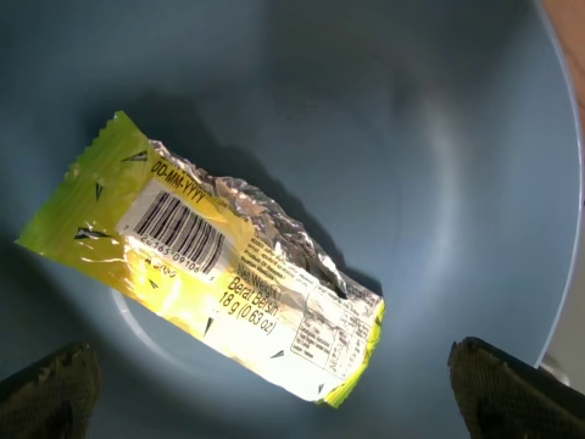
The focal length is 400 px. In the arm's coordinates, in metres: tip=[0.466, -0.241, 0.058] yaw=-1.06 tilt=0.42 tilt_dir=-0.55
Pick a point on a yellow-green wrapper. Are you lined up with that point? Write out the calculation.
Yellow-green wrapper: at (205, 290)
Going straight down, the gripper lands at: (235, 309)
Offset right in the image ≈ -0.009 m
Offset up in the image ≈ 0.007 m
Image right, in the arm's axes = (cos(yaw), sin(yaw)) = (cos(-1.06), sin(-1.06)) = (0.489, -0.872)
Image up, in the arm's axes = (-sin(yaw), cos(yaw)) = (0.872, 0.489)
Move = offset right × image right + offset up × image up = -0.009 × (0.489, -0.872) + 0.007 × (0.872, 0.489) = (0.002, 0.011) m
Target = tip + move = (0.466, -0.241) + (0.002, 0.011) = (0.468, -0.230) m
Length of the move = √(0.002² + 0.011²) = 0.011 m
Lined up (within 0.02 m)? 0.011 < 0.02, so yes
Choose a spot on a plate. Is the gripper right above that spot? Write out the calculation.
Plate: at (427, 145)
Going straight down, the gripper lands at: (235, 309)
Offset right in the image ≈ 0.083 m
Offset up in the image ≈ 0.046 m
Image right, in the arm's axes = (cos(yaw), sin(yaw)) = (cos(-1.06), sin(-1.06)) = (0.489, -0.872)
Image up, in the arm's axes = (-sin(yaw), cos(yaw)) = (0.872, 0.489)
Move = offset right × image right + offset up × image up = 0.083 × (0.489, -0.872) + 0.046 × (0.872, 0.489) = (0.081, -0.050) m
Target = tip + move = (0.466, -0.241) + (0.081, -0.050) = (0.547, -0.291) m
Length of the move = √(0.081² + (-0.050)²) = 0.095 m
Lined up (within 0.02 m)? 0.095 ≥ 0.02, so no
